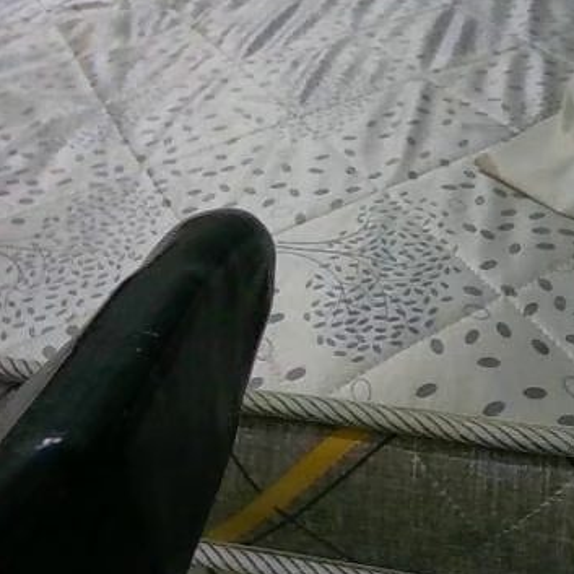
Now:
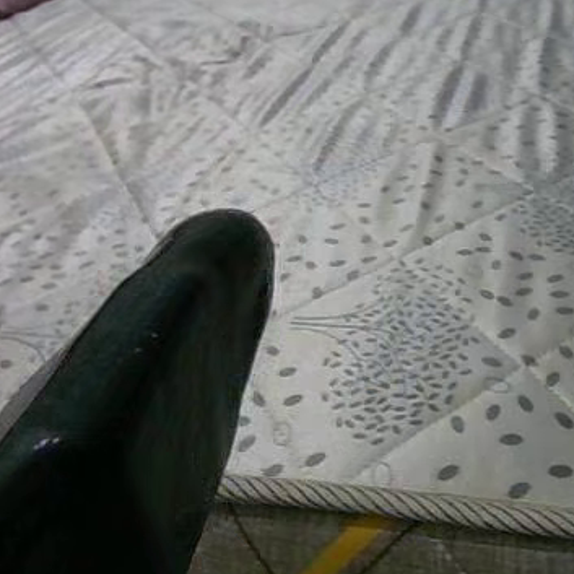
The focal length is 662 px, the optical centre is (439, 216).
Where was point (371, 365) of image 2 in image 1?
[353, 288]
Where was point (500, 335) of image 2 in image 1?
[481, 266]
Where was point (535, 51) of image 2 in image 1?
[526, 0]
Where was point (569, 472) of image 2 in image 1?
[543, 394]
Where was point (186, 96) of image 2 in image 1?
[168, 23]
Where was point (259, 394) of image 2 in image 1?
hidden
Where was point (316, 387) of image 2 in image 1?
[297, 307]
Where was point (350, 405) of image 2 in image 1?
[331, 325]
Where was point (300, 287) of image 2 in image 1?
[283, 212]
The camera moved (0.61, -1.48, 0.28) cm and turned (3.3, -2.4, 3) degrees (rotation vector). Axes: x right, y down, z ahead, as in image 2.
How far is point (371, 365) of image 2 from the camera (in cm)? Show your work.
In image 1: (353, 288)
Lens distortion: small
With the camera's turn undone = (353, 288) rotated by (-3.3, 2.4, -3) degrees = (385, 330)
Parallax in y = 330 - 365 = -35 px
Pixels from centre = 330 - 216 = 114 px
Depth = (focal length × move down - pixels from centre × move ahead) / parallax = (662 × (-1.48) - 114 × 0.28) / (-35) = (-979.76 - 31.92) / (-35) = -1011.68 / (-35) = 28.9 cm
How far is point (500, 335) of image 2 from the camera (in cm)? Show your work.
In image 1: (481, 266)
Lens distortion: small
With the camera's turn undone = (481, 266) rotated by (-3.3, 2.4, -3) degrees = (513, 302)
Parallax in y = 302 - 335 = -33 px
Pixels from centre = 302 - 216 = 86 px
Depth = (focal length × move down - pixels from centre × move ahead) / parallax = (662 × (-1.48) - 86 × 0.28) / (-33) = (-979.76 - 24.08) / (-33) = -1003.84 / (-33) = 30.4 cm
